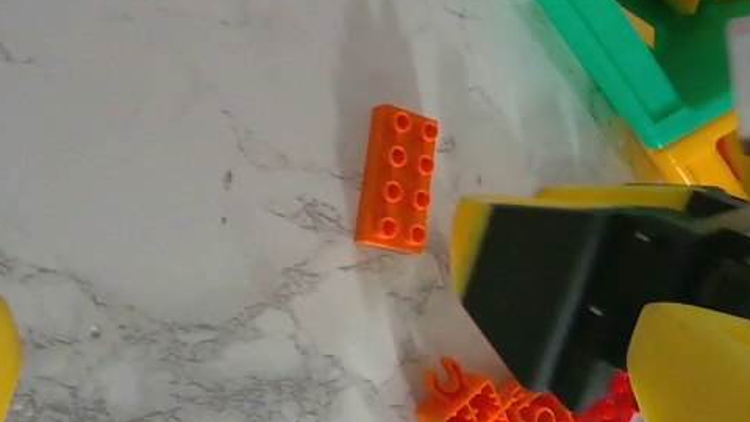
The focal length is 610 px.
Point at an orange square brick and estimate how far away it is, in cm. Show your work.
Pixel: (392, 211)
Opposite edges: (388, 248), (408, 112)
Size in the image = sqrt((408 - 388)**2 + (248 - 112)**2) = 137 px
True size ~ 6.1 cm
Depth = focal length * true size / size in the image = 610 * 6.1 / 137 = 27.2 cm
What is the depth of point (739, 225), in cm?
17.6
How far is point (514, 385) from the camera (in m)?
0.275
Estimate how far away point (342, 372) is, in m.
0.259
